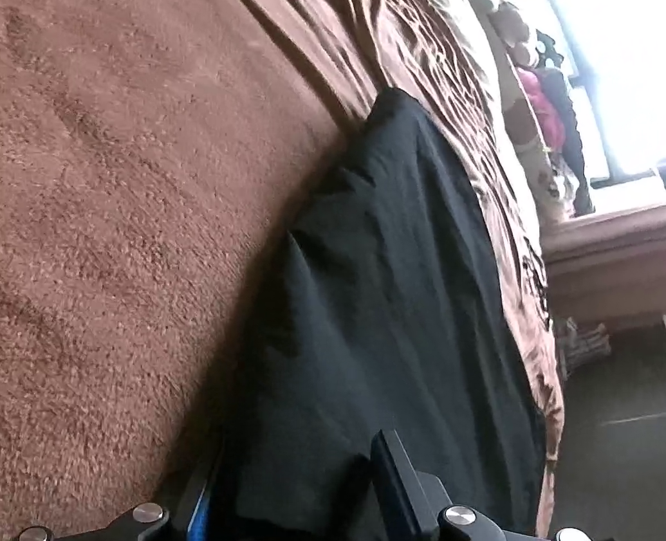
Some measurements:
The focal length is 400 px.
Along the viewing direction, how far away is the spot at 68,527?
1. 11 cm
2. 6 cm
-> 2
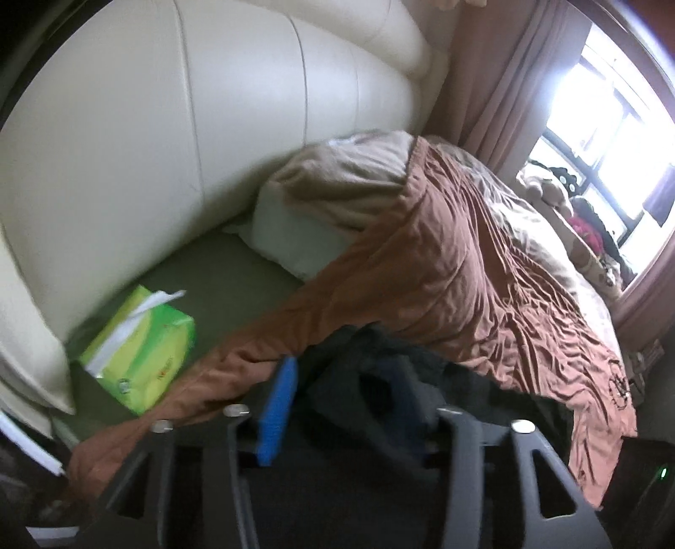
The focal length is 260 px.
Along the viewing direction, how far away is the spot at 412,131?
1. 101 cm
2. 186 cm
-> 1
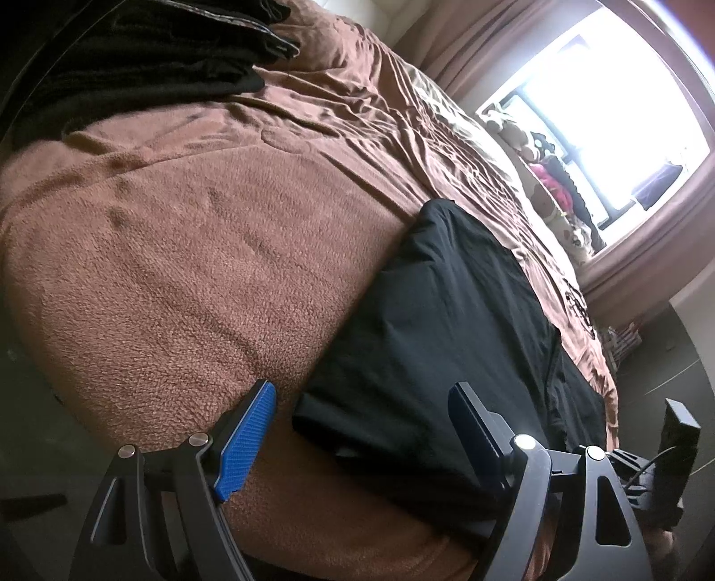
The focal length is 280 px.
Along the viewing direction, how far away is the spot at 300,229?
1. 17 cm
2. 9 cm
3. 5 cm
-> 1
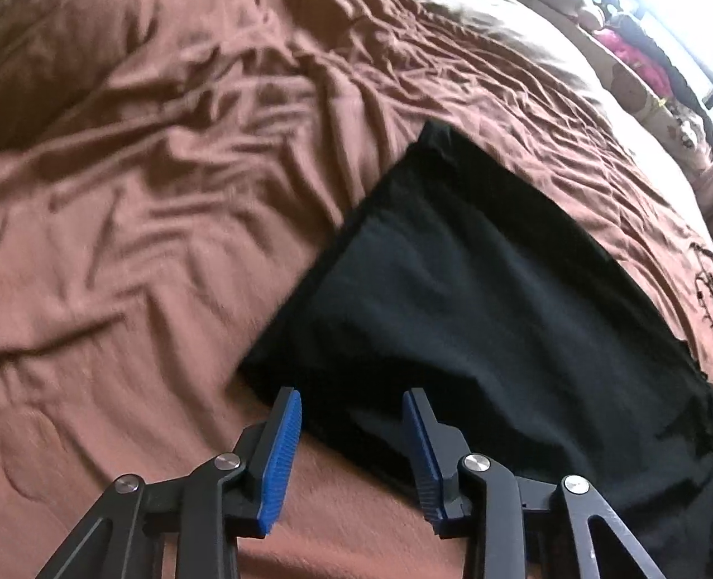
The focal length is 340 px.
Along the viewing direction, how far away is the spot at 131,400?
1. 20 cm
2. 13 cm
3. 9 cm
4. 29 cm
-> 2
